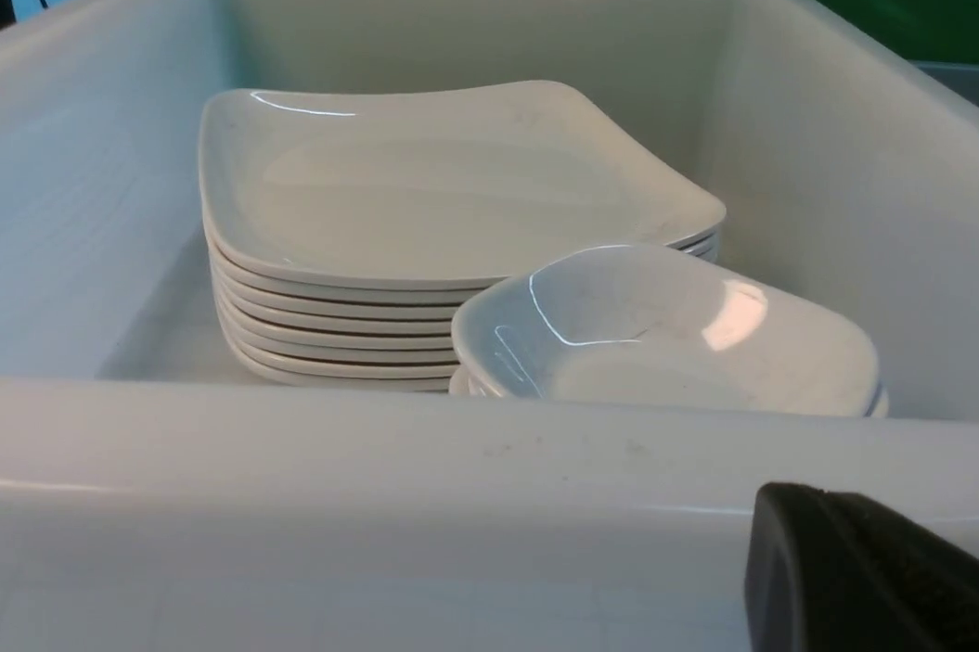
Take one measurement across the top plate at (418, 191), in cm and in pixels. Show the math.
Actual span ≈ 24.4 cm
Opposite edges: (202, 193), (687, 179)
Span in pixels = sqrt((687 - 202)^2 + (193 - 179)^2) = 485 px
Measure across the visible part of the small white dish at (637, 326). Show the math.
Actual span ≈ 13.6 cm
Opposite edges: (456, 313), (869, 338)
Span in pixels = sqrt((869 - 456)^2 + (338 - 313)^2) = 414 px
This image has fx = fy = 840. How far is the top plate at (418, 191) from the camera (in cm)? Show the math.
Depth = focal length * actual span / span in pixels = 840 * 24.4 / 485 = 42.3 cm
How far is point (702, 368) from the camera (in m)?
0.30
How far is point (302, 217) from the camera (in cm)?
41.5
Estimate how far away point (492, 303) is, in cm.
30.0
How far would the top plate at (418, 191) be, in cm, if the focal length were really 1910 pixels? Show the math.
Depth = focal length * actual span / span in pixels = 1910 * 24.4 / 485 = 96.1 cm
